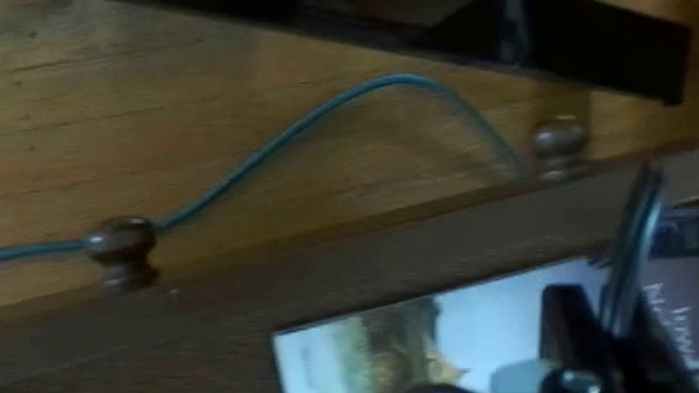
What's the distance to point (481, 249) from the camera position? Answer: 337 millimetres
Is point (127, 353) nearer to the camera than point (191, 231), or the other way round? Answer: Point (127, 353)
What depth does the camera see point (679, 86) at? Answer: 801 millimetres
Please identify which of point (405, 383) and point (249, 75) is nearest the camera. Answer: Point (405, 383)
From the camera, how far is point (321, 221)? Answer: 856 millimetres
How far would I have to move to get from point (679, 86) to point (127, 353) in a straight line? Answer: 594 millimetres
